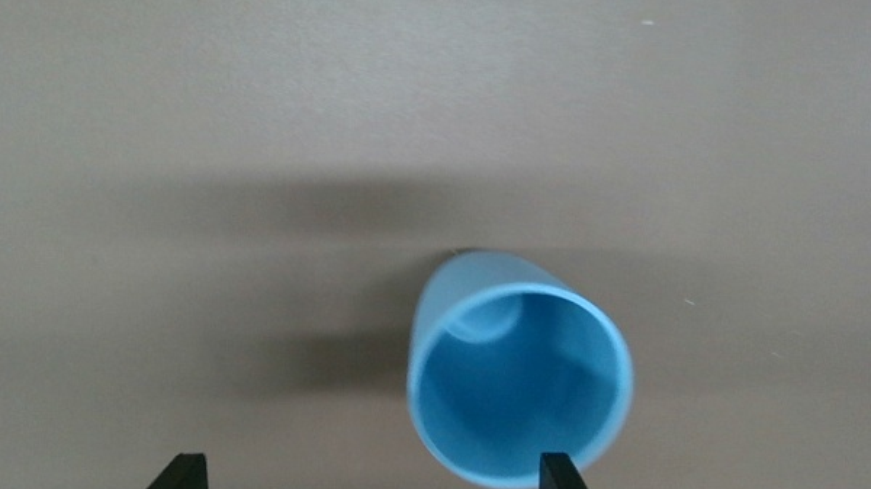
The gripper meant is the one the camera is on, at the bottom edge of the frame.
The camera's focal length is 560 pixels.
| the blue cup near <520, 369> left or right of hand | right |
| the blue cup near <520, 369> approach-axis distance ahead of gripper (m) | 0.088 |
